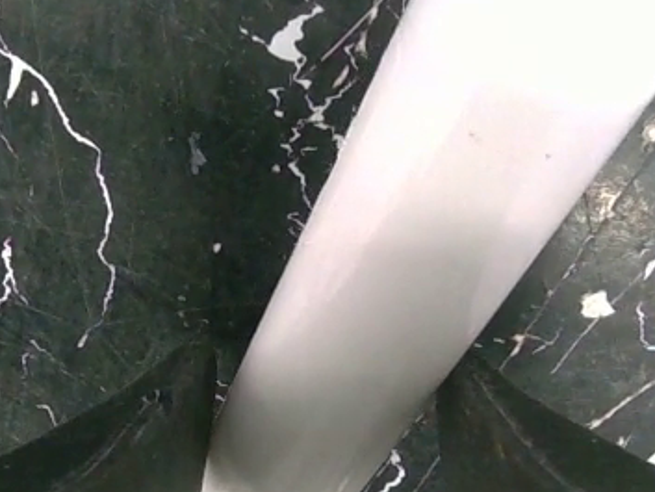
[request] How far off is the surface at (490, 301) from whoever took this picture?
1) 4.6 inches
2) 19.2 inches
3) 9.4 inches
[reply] 1
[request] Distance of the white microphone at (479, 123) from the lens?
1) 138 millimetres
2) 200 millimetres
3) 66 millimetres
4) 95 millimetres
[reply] 4
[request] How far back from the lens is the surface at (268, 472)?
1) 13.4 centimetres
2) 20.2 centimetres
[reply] 1
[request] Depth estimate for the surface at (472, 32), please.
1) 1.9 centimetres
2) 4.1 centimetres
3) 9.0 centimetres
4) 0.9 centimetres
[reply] 3
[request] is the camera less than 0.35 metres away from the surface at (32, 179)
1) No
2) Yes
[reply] 2
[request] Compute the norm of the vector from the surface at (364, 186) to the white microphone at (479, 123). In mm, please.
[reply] 19 millimetres
